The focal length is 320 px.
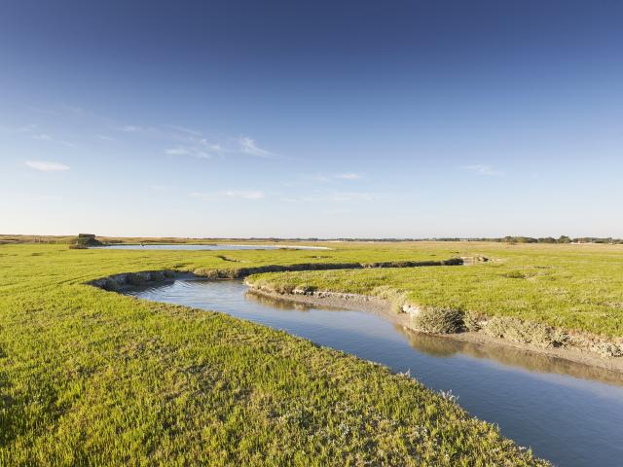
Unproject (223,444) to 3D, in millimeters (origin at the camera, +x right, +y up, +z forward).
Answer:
(-2142, -5124, 7816)

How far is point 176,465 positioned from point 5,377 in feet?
27.9

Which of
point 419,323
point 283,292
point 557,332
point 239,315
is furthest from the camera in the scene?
point 283,292

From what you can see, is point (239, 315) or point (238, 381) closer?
point (238, 381)

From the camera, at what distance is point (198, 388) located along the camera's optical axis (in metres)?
10.6

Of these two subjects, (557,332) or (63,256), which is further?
(63,256)

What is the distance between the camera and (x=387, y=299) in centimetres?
3056

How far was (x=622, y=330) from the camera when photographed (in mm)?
17156

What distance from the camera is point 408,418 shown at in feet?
30.1

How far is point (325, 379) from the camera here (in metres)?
11.6

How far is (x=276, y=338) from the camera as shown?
16594 millimetres

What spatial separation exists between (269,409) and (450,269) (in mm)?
42988

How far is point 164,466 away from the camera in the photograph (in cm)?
704

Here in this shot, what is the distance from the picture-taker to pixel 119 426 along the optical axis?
28.0 feet

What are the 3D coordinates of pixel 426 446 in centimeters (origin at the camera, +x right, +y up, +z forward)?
(287, -529, 800)

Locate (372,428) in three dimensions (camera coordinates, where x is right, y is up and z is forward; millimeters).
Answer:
(1634, -5241, 8633)

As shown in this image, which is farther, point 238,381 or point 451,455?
point 238,381

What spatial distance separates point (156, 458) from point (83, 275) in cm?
3809

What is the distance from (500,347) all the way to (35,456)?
20.3 meters

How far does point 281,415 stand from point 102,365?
7798 mm

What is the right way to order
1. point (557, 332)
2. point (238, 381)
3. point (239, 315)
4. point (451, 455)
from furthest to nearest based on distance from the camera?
point (239, 315), point (557, 332), point (238, 381), point (451, 455)

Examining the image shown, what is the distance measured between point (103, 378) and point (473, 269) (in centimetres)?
4896

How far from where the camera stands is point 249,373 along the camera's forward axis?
11.9 meters
